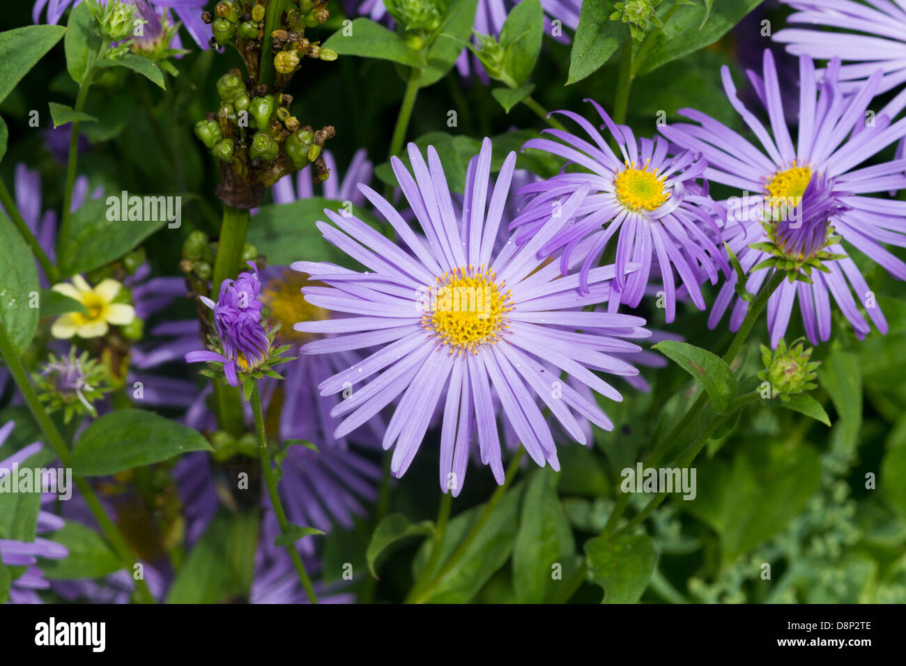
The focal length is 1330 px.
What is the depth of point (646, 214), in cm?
19.6
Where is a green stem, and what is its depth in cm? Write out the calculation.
Location: (275, 494)
Edge pixels: (248, 380), (311, 602)
Span in the image = √((311 − 248)² + (602 − 380)²) = 231 px
Physical span ≈ 3.3 cm
Depth = focal length × physical span ÷ span in the image = 1330 × 3.3 ÷ 231 = 19.0 cm
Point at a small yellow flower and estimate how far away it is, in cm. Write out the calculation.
Location: (93, 308)
Edge pixels: (54, 322), (130, 305)
Span in the image = √((130 − 54)² + (322 − 305)²) = 78 px
Physical span ≈ 1.3 cm
Depth = focal length × physical span ÷ span in the image = 1330 × 1.3 ÷ 78 = 22.2 cm
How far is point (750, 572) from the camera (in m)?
0.246
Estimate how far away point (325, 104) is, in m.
0.251
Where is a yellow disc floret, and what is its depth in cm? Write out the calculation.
Location: (467, 309)
Edge pixels: (426, 328), (507, 290)
Span in the image = √((507 − 426)² + (328 − 290)²) = 89 px
Physical span ≈ 1.4 cm
Depth = focal length × physical span ÷ span in the image = 1330 × 1.4 ÷ 89 = 20.9 cm
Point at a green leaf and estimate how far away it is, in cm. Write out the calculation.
Location: (132, 442)
Edge pixels: (72, 451), (199, 433)
Span in the image = √((199 − 72)² + (451 − 433)²) = 128 px
Physical span ≈ 2.0 cm
Depth = focal length × physical span ÷ span in the image = 1330 × 2.0 ÷ 128 = 20.8 cm
